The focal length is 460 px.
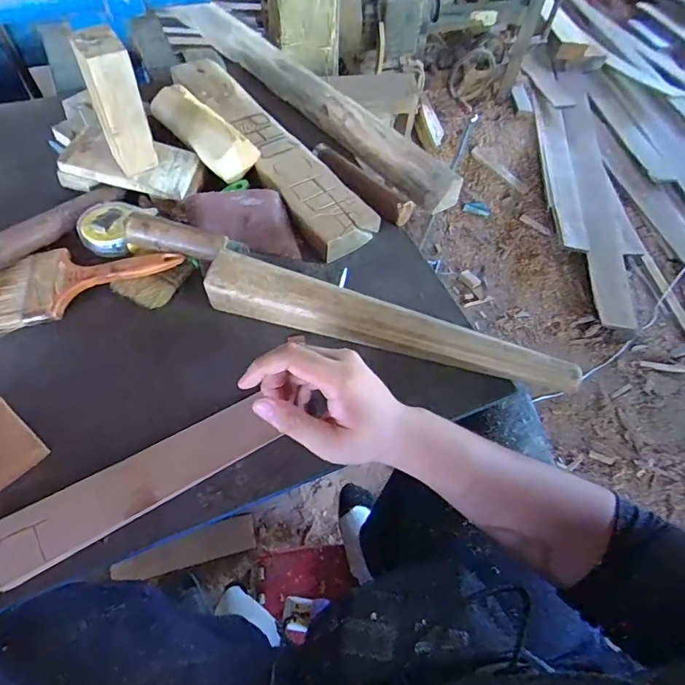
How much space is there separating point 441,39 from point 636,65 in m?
0.99

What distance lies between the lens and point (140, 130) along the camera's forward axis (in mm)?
477

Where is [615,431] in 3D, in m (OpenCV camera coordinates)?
(0.761, 0.247, 1.287)

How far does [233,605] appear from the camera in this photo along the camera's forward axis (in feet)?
2.59

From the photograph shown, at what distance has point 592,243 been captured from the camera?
1639 mm

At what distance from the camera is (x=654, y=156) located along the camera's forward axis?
81.49 inches

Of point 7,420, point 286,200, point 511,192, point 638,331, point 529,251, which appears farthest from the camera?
point 511,192

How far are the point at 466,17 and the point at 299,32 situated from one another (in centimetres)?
103.5

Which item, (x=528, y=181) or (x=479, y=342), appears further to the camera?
(x=528, y=181)

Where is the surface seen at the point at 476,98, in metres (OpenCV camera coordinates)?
(0.613, -1.115, 2.103)

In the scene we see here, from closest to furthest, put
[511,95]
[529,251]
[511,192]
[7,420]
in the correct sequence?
[7,420]
[529,251]
[511,192]
[511,95]

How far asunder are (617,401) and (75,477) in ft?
4.62

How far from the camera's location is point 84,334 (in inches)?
17.48

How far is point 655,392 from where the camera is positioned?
1.34 m

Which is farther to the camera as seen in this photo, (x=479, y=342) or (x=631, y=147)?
(x=631, y=147)

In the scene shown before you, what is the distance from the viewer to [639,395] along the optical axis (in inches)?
52.77

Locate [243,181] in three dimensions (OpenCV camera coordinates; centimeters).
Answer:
(-11.8, -19.1, 54.9)

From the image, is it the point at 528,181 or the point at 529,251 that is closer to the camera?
the point at 529,251

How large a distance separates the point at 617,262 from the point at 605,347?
399 millimetres

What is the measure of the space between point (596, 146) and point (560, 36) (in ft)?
2.09

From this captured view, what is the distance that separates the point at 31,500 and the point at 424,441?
310 millimetres

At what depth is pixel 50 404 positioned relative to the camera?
1.331 feet

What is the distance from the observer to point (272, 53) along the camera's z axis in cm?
69.6
